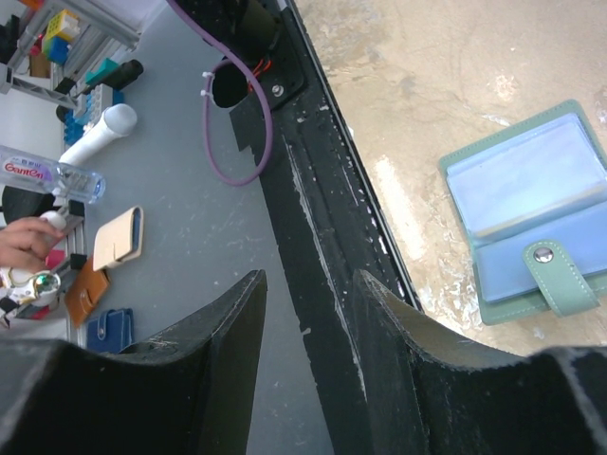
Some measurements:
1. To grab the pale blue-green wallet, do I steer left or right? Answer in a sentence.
It's right for the pale blue-green wallet.
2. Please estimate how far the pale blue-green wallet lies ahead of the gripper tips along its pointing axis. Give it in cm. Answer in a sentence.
I'd say 11.6 centimetres.
